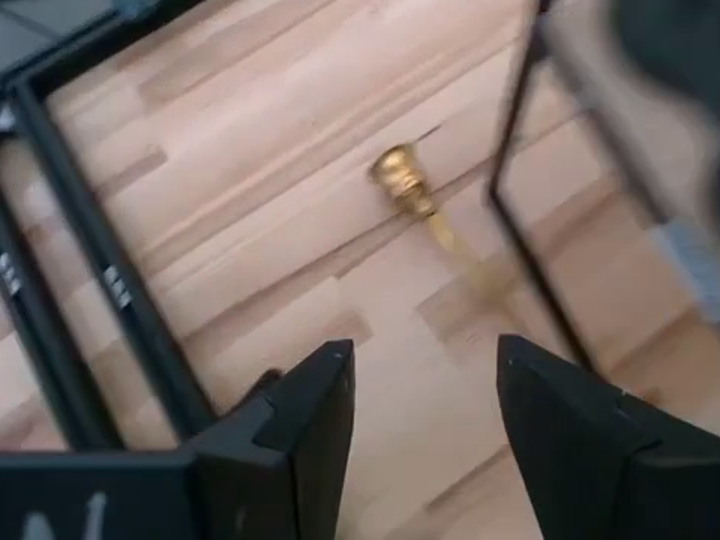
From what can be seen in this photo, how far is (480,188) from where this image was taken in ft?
1.042

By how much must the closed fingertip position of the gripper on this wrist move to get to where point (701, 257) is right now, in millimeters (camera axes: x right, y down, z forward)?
(87, -24, 32)

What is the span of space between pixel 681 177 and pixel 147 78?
37.0cm

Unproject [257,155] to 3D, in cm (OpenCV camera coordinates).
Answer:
(-7.2, -8.1, 34.7)

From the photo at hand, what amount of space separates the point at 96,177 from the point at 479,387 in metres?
0.303

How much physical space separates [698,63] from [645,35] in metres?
0.019

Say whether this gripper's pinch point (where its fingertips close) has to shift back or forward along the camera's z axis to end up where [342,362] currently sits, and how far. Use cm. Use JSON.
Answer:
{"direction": "back", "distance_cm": 2.0}

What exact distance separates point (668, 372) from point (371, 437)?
0.574 ft

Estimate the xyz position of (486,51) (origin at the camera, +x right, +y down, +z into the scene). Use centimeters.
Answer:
(9.2, -15.9, 34.8)

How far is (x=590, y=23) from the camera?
0.164 metres

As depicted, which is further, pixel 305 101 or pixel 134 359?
pixel 305 101

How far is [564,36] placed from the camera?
0.165m

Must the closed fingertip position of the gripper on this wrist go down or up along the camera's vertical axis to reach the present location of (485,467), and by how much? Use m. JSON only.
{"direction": "down", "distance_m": 0.090}

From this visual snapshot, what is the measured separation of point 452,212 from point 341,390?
24.5 cm

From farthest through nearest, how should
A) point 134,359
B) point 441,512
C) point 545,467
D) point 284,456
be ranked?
point 134,359 → point 441,512 → point 545,467 → point 284,456

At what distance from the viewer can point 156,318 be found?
306 mm

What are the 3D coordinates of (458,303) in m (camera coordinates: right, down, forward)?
(0.061, 0.021, 0.296)

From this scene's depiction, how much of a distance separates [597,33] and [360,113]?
20.4 centimetres

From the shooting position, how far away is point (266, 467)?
0.054 metres

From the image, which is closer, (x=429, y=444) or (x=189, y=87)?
(x=429, y=444)

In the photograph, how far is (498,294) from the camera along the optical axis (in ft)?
0.966

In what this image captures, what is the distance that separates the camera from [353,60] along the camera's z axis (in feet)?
1.183

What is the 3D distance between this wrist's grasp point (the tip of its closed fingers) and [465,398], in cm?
18.5

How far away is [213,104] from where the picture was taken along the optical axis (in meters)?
0.365

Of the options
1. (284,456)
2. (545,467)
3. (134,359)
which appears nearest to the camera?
(284,456)

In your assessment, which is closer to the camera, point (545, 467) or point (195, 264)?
point (545, 467)

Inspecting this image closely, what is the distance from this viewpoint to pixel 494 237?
306 millimetres
